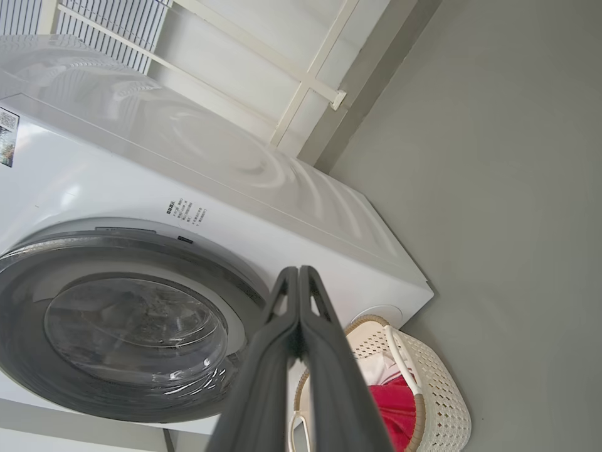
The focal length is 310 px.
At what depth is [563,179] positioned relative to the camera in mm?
465

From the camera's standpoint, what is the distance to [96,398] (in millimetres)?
536

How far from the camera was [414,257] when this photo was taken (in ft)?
2.197

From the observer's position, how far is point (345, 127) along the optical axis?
118.5 cm

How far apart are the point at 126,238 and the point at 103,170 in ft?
0.281

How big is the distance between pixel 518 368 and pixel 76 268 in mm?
609

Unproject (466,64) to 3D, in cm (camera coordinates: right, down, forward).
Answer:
(39.1, -38.0, 76.7)

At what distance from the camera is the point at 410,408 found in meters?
0.428

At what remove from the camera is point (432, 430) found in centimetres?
36.1

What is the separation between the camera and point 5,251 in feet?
1.258

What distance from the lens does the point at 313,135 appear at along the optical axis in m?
1.341

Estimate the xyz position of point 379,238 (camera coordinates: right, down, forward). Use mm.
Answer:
(168, 29, 676)

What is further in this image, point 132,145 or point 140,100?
point 140,100

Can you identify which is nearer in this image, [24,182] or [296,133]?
[24,182]

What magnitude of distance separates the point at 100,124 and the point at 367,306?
1.619ft

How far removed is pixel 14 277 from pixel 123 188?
7.03 inches

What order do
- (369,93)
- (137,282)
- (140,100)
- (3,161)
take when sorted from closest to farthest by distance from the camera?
(3,161), (137,282), (140,100), (369,93)

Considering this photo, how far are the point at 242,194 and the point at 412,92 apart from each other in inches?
27.88

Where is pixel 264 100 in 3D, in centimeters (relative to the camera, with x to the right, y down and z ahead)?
(-14.4, -48.6, 124.4)

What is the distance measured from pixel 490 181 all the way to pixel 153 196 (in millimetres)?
568

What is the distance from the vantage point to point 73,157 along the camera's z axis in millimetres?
352

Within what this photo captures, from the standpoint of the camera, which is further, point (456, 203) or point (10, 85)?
point (456, 203)

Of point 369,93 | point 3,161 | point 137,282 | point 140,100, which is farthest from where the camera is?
point 369,93
